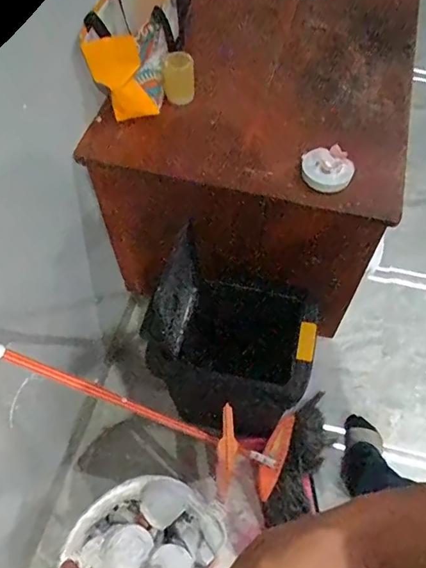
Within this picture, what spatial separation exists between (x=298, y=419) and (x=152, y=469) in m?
0.43

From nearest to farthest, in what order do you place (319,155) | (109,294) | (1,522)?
1. (319,155)
2. (1,522)
3. (109,294)

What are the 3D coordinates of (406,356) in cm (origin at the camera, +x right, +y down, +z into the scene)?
(59.0, 22.1, 146.2)

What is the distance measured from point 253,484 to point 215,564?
0.32 m

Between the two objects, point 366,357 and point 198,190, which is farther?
point 366,357

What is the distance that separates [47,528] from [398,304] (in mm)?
1205

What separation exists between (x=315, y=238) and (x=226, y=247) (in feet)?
0.65

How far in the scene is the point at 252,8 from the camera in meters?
1.31

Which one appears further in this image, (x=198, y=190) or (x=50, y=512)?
(x=50, y=512)

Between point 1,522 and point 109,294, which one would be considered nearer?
point 1,522

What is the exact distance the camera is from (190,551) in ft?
3.07

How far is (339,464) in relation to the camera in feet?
4.29

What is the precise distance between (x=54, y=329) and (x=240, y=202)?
508 millimetres

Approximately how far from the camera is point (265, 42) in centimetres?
128.1

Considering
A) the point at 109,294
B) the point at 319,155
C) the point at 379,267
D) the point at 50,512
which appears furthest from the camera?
the point at 379,267

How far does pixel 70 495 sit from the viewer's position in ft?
4.28

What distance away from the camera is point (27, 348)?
102.0cm

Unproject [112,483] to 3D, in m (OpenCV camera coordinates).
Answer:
(-0.282, 0.558, 1.375)

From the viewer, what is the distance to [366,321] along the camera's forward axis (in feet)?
5.07

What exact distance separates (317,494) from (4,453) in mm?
780

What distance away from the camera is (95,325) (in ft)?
4.20

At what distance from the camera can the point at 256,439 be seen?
3.985 ft

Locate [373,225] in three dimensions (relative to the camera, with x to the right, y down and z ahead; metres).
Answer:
(0.304, -0.112, 0.901)
